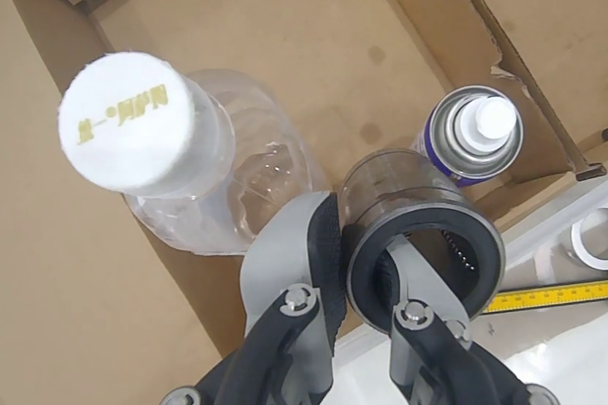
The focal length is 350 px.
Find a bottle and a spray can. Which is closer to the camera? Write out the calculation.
Bottle: at (202, 154), depth ~ 7.8 cm
Spray can: at (471, 135), depth ~ 15.2 cm
Depths: 7.8 < 15.2
Answer: bottle
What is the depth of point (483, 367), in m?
0.078
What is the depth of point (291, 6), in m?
0.256
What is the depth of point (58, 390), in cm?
22.4
